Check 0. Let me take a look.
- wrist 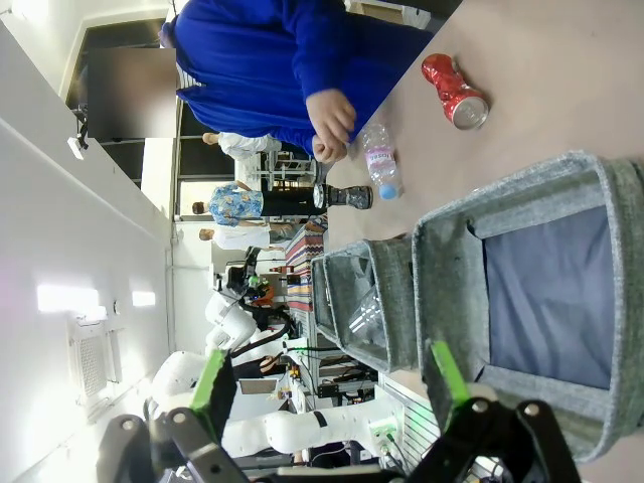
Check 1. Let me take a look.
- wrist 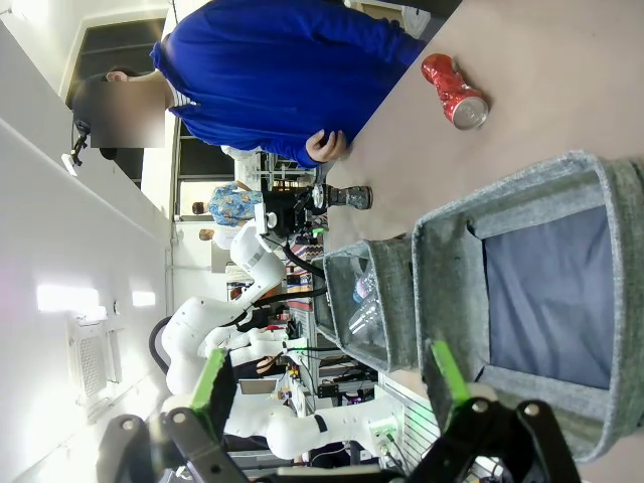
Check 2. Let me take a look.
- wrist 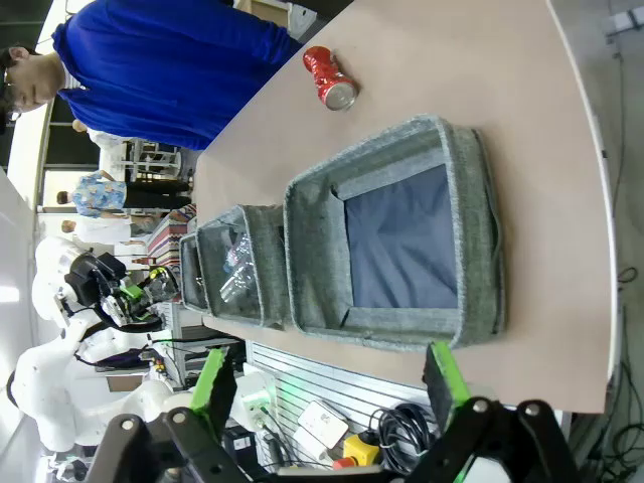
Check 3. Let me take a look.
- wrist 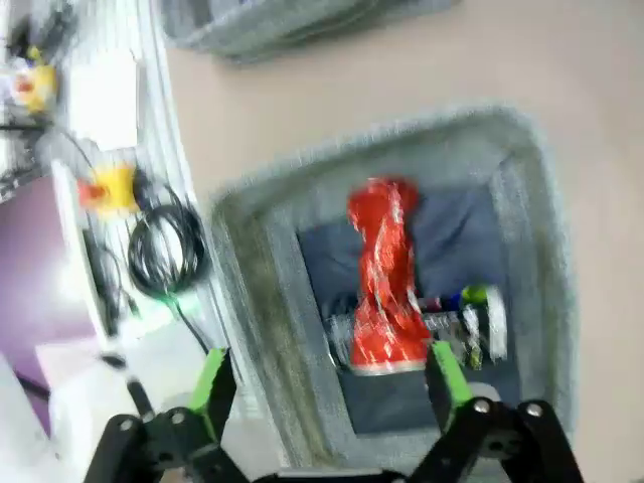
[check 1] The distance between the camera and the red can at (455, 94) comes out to 1.3 ft.
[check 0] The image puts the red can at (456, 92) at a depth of 1.3 ft.
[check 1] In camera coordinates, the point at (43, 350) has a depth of 6.1 ft.
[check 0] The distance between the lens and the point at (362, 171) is 2.9 ft.
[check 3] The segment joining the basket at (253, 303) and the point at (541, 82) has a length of 0.9 ft.
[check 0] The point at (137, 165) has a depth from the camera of 15.4 ft.
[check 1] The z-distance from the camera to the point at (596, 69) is 0.7 ft.
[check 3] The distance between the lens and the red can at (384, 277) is 0.7 ft.
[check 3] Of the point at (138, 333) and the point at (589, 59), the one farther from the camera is the point at (138, 333).
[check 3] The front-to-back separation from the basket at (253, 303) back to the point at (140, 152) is 0.8 ft.
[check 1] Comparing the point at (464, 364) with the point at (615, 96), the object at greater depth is the point at (464, 364).
